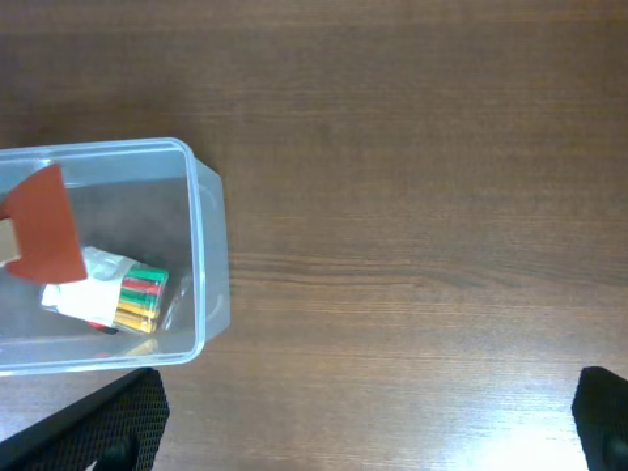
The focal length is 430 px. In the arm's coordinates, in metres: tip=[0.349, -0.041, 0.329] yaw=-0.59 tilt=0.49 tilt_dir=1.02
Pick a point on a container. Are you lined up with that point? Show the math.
Container: at (145, 191)
Going straight down, the gripper lands at: (372, 289)
Gap right in the picture ≈ -0.242 m
Gap up in the picture ≈ 0.101 m
Picture right, in the arm's axes = (cos(yaw), sin(yaw)) = (cos(-0.59), sin(-0.59)) = (0.831, -0.556)
Picture up, in the arm's axes = (-sin(yaw), cos(yaw)) = (0.556, 0.831)
Move = gap right × picture right + gap up × picture up = -0.242 × (0.831, -0.556) + 0.101 × (0.556, 0.831) = (-0.145, 0.218) m
Goal = tip + move = (0.349, -0.041) + (-0.145, 0.218) = (0.204, 0.177) m
Distance to move = √((-0.145)² + 0.218²) = 0.262 m
Lined up (within 0.02 m)? 0.262 ≥ 0.02, so no
